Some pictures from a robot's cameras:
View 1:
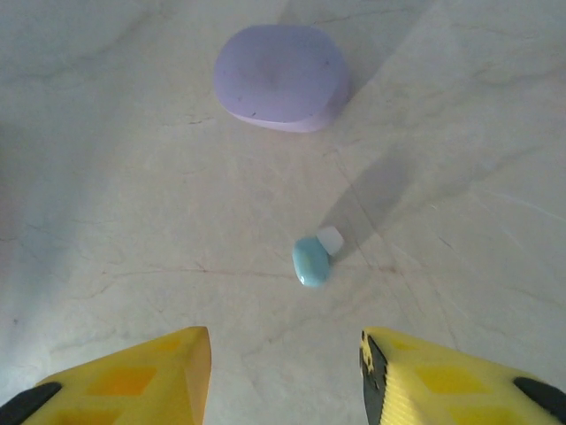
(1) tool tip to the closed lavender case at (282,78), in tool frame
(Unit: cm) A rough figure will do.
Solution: left: 0 centimetres, up: 6 centimetres, forward: 8 centimetres
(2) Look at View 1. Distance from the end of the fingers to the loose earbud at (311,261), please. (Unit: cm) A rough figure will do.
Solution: 6 centimetres
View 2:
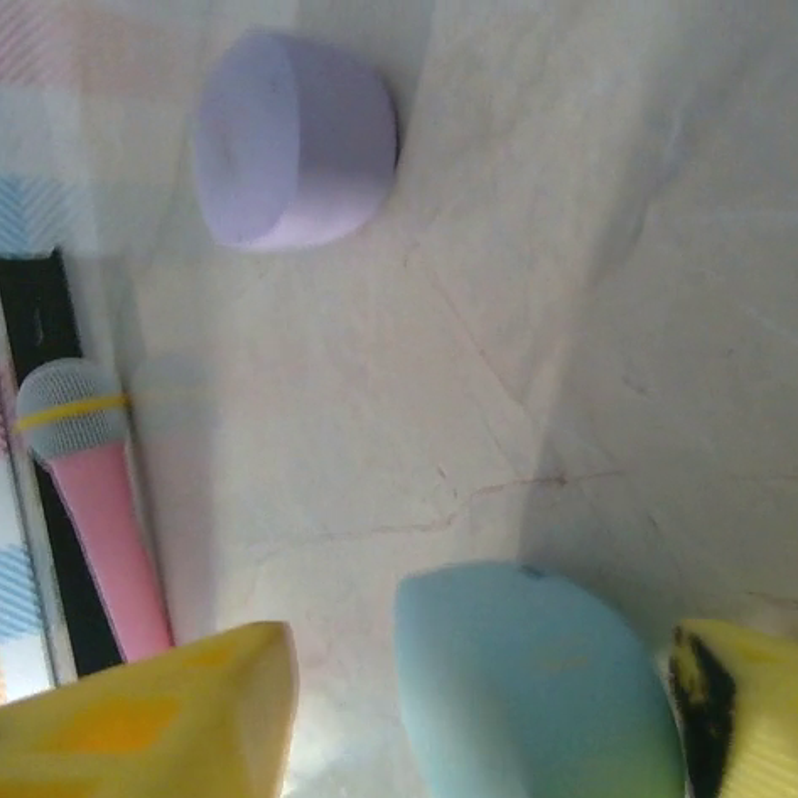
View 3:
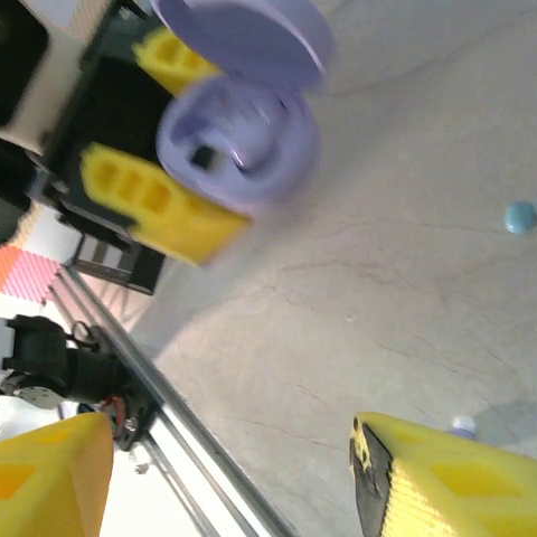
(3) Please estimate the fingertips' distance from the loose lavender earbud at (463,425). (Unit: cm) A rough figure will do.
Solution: 24 centimetres
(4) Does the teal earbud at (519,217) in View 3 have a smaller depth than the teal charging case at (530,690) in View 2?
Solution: nope
